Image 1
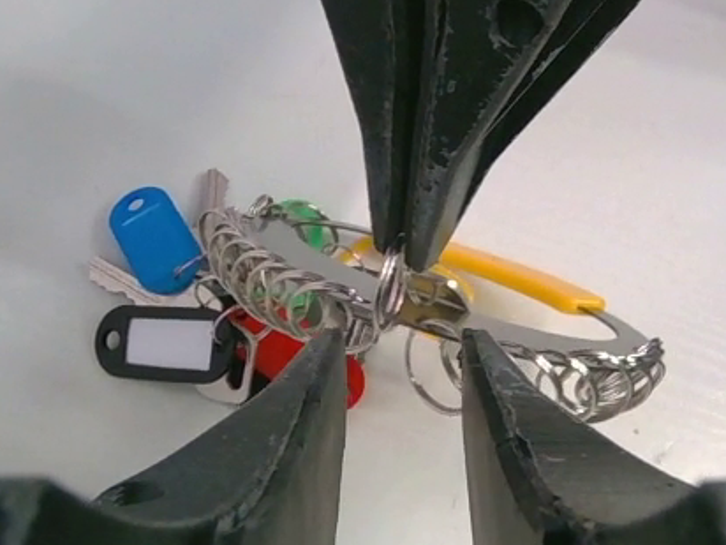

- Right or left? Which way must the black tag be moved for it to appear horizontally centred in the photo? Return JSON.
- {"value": "right"}
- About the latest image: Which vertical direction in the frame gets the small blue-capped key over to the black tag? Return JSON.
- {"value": "down"}
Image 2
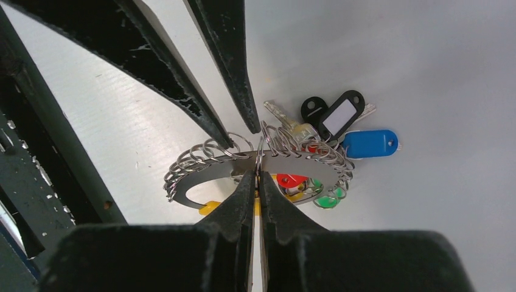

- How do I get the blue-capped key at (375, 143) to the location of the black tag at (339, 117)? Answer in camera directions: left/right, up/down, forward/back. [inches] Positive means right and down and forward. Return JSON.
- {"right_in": -1.2, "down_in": -0.8, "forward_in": -0.2}
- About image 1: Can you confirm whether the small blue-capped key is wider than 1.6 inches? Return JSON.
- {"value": false}
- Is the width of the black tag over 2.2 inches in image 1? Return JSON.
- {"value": false}
